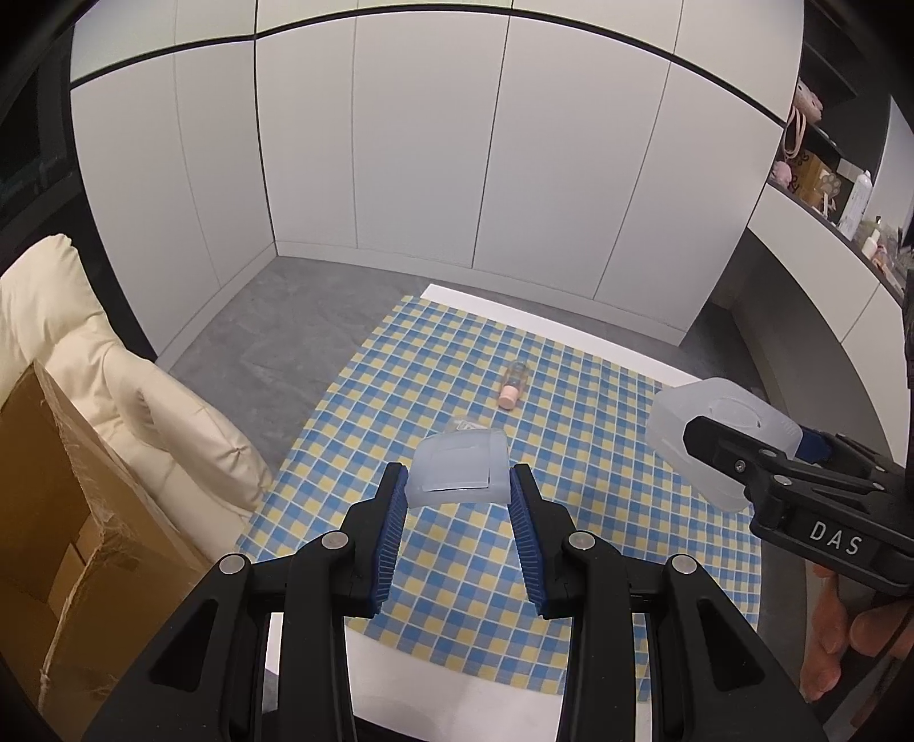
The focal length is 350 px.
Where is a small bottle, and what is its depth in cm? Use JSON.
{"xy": [513, 384], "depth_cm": 39.3}
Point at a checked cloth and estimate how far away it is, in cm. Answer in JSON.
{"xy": [469, 548], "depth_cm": 29.4}
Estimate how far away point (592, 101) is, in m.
0.692
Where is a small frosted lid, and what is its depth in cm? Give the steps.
Pixel: (457, 470)
Endpoints: (456, 428), (458, 504)
Size in pixels = sqrt((458 - 456)^2 + (504 - 428)^2) = 76 px
Real size: about 3.0 cm
Depth = focal length * real size / size in pixels = 350 * 3.0 / 76 = 13.8 cm
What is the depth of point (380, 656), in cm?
22.3
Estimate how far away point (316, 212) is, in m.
1.186
